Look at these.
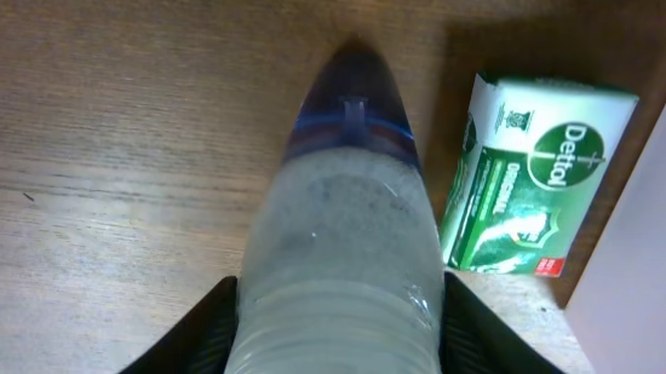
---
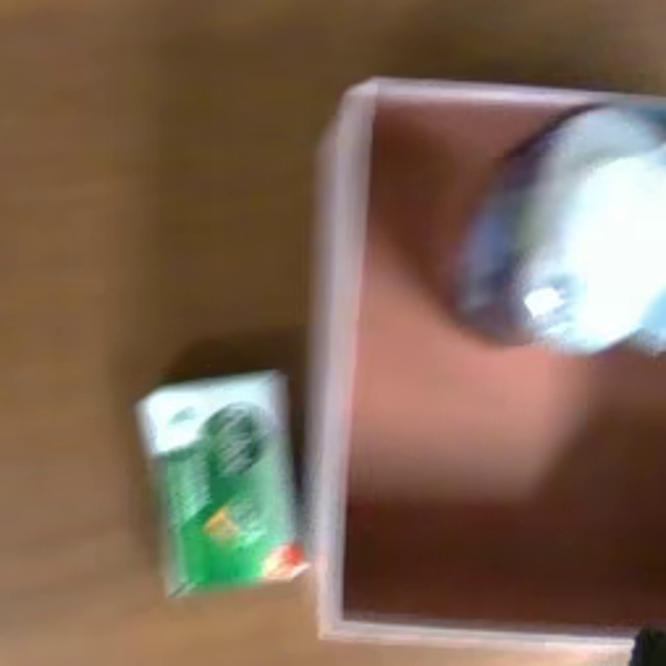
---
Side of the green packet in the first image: right.
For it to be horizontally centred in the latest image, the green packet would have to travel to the right.
